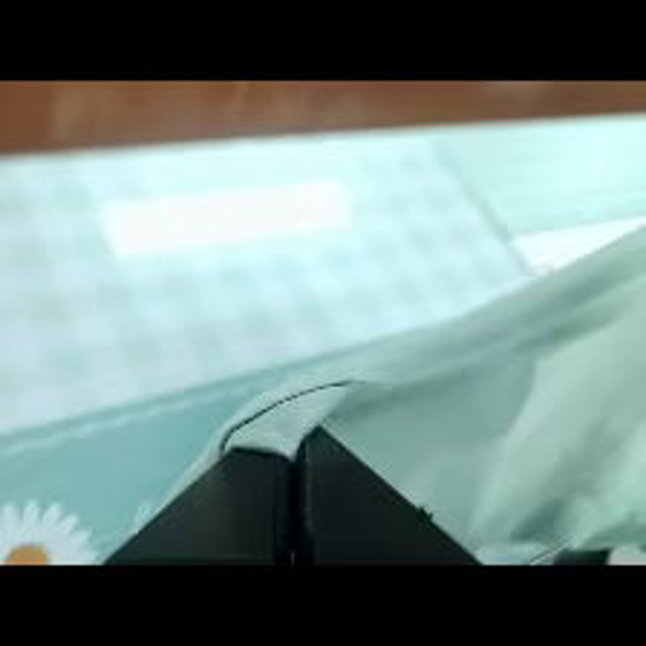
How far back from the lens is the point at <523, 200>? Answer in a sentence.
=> The point at <523, 200> is at a depth of 1.146m.
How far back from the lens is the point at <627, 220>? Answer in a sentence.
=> The point at <627, 220> is at a depth of 1.218m.
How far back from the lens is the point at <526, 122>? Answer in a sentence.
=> The point at <526, 122> is at a depth of 1.281m.
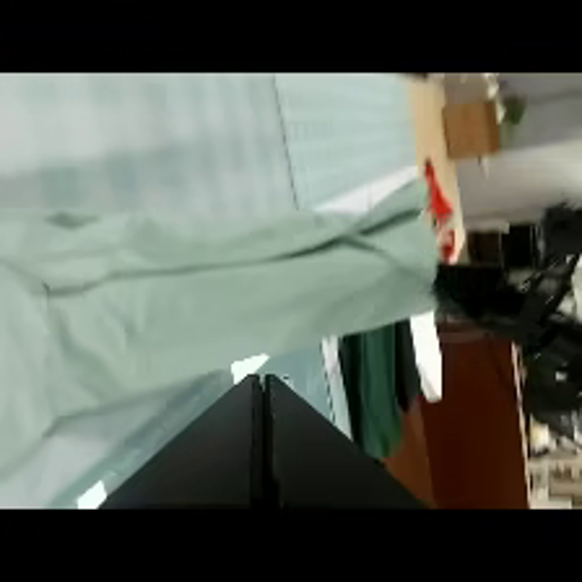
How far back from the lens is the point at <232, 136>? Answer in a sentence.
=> The point at <232, 136> is at a depth of 0.739m.
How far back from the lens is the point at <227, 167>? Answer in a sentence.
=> The point at <227, 167> is at a depth of 0.716m.
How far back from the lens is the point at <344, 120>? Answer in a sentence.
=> The point at <344, 120> is at a depth of 1.211m.
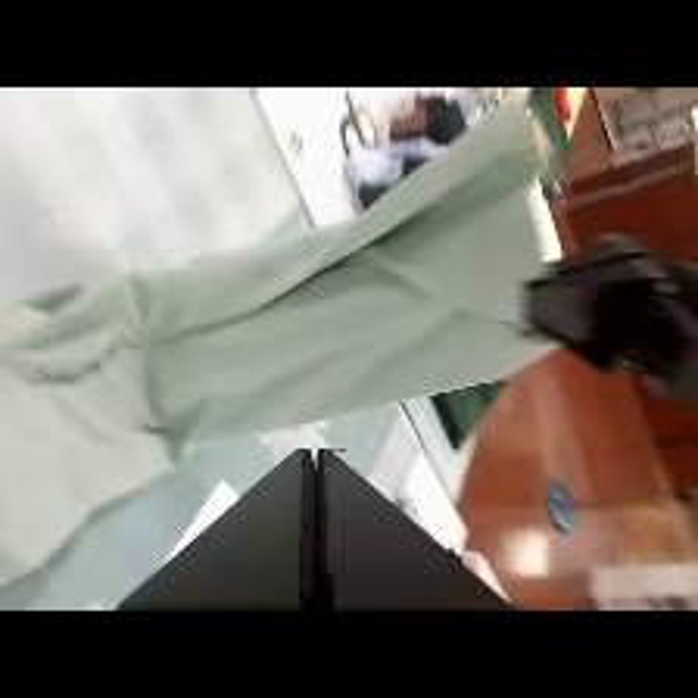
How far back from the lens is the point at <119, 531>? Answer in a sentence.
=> The point at <119, 531> is at a depth of 0.517m.
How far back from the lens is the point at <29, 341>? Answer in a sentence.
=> The point at <29, 341> is at a depth of 0.482m.
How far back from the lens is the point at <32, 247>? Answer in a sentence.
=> The point at <32, 247> is at a depth of 0.493m.
